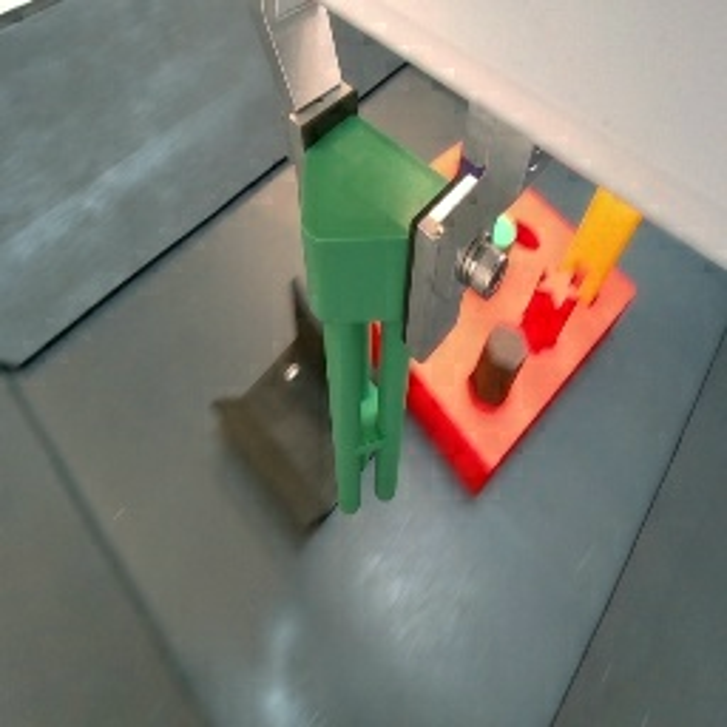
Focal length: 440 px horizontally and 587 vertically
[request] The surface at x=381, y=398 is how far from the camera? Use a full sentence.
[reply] The distance between the lens and the surface at x=381, y=398 is 18.3 cm.
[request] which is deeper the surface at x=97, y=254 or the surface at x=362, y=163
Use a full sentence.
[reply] Of the surface at x=97, y=254 and the surface at x=362, y=163, the more distant from the viewpoint is the surface at x=97, y=254.
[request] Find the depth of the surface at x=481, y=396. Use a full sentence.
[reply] The estimated depth of the surface at x=481, y=396 from the camera is 37.6 cm.
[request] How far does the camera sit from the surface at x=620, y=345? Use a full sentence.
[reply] Seen from the camera, the surface at x=620, y=345 lies at a depth of 47.5 cm.
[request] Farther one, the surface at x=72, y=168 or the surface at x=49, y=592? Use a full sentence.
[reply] Of the surface at x=72, y=168 and the surface at x=49, y=592, the one with the larger depth is the surface at x=72, y=168.
